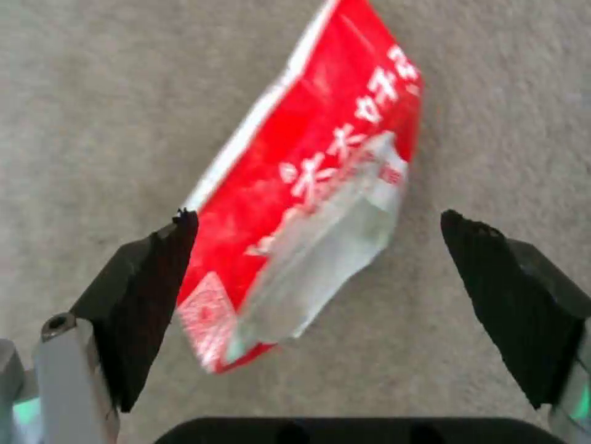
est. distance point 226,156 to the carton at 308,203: 2in
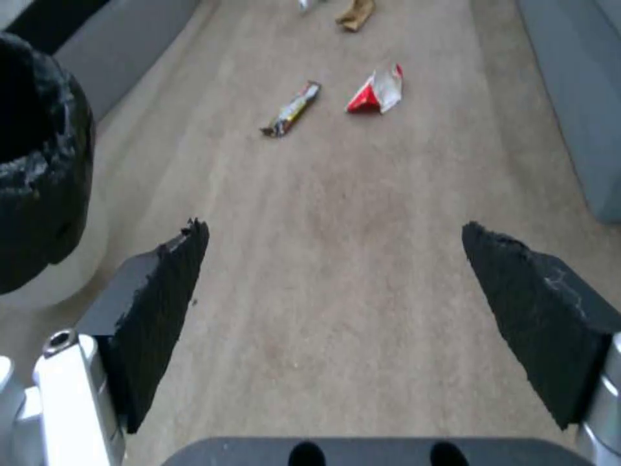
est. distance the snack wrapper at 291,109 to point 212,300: 17in
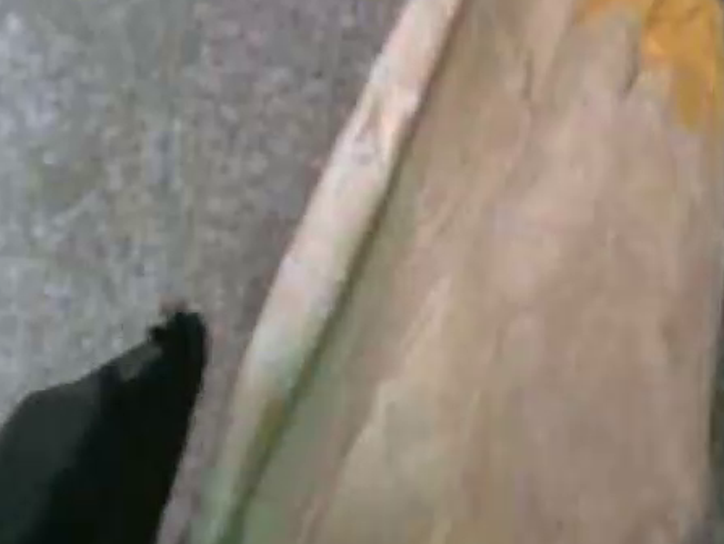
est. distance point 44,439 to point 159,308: 2in
